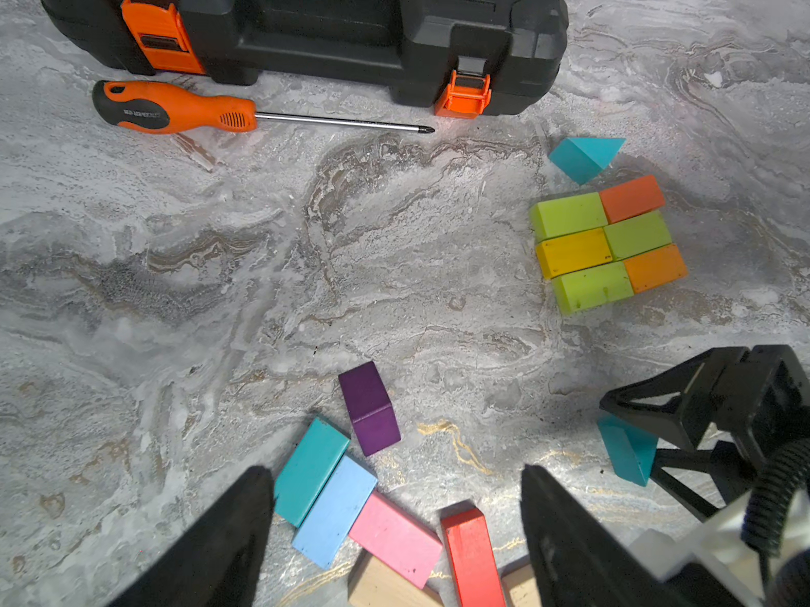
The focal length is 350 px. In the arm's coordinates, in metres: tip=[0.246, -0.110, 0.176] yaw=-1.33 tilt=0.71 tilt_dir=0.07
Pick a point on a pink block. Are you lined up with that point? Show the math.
Pink block: pixel (407, 547)
Where the gripper would land if it went straight down: (368, 421)
Offset right in the image ~ 0.028 m
Offset up in the image ~ -0.078 m
Image right, in the arm's axes = (cos(yaw), sin(yaw)) = (cos(-1.33), sin(-1.33)) = (0.238, -0.971)
Image up, in the arm's axes = (-sin(yaw), cos(yaw)) = (0.971, 0.238)
Move = offset right * image right + offset up * image up = 0.028 * (0.238, -0.971) + (-0.078) * (0.971, 0.238) = (-0.069, -0.046) m
New position = tip + move = (0.246, -0.110) + (-0.069, -0.046) = (0.177, -0.156) m
Distance to move = sqrt((-0.069)**2 + (-0.046)**2) = 0.083 m
Lined up (within 0.02 m)? 0.083 >= 0.02, so no
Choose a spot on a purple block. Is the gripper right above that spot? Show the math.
Purple block: pixel (366, 397)
Where the gripper would land if it went straight down: (368, 421)
Offset right in the image ~ -0.001 m
Offset up in the image ~ 0.016 m
Image right, in the arm's axes = (cos(yaw), sin(yaw)) = (cos(-1.33), sin(-1.33)) = (0.238, -0.971)
Image up, in the arm's axes = (-sin(yaw), cos(yaw)) = (0.971, 0.238)
Move = offset right * image right + offset up * image up = -0.001 * (0.238, -0.971) + 0.016 * (0.971, 0.238) = (0.015, 0.005) m
New position = tip + move = (0.246, -0.110) + (0.015, 0.005) = (0.261, -0.105) m
Distance to move = sqrt(0.015**2 + 0.005**2) = 0.016 m
Lined up (within 0.02 m)? 0.016 < 0.02, so yes
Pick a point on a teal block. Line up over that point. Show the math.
Teal block: pixel (315, 459)
Where the gripper would land if it went straight down: (368, 421)
Offset right in the image ~ -0.036 m
Offset up in the image ~ -0.023 m
Image right, in the arm's axes = (cos(yaw), sin(yaw)) = (cos(-1.33), sin(-1.33)) = (0.238, -0.971)
Image up, in the arm's axes = (-sin(yaw), cos(yaw)) = (0.971, 0.238)
Move = offset right * image right + offset up * image up = -0.036 * (0.238, -0.971) + (-0.023) * (0.971, 0.238) = (-0.031, 0.029) m
New position = tip + move = (0.246, -0.110) + (-0.031, 0.029) = (0.215, -0.081) m
Distance to move = sqrt((-0.031)**2 + 0.029**2) = 0.042 m
Lined up before moving (within 0.02 m)? 0.042 >= 0.02, so no
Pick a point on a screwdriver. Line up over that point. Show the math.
Screwdriver: pixel (157, 108)
Where the gripper would land if it went straight down: (368, 421)
Offset right in the image ~ -0.157 m
Offset up in the image ~ 0.207 m
Image right, in the arm's axes = (cos(yaw), sin(yaw)) = (cos(-1.33), sin(-1.33)) = (0.238, -0.971)
Image up, in the arm's axes = (-sin(yaw), cos(yaw)) = (0.971, 0.238)
Move = offset right * image right + offset up * image up = -0.157 * (0.238, -0.971) + 0.207 * (0.971, 0.238) = (0.164, 0.202) m
New position = tip + move = (0.246, -0.110) + (0.164, 0.202) = (0.410, 0.092) m
Distance to move = sqrt(0.164**2 + 0.202**2) = 0.260 m
Lined up before moving (within 0.02 m)? 0.260 >= 0.02, so no
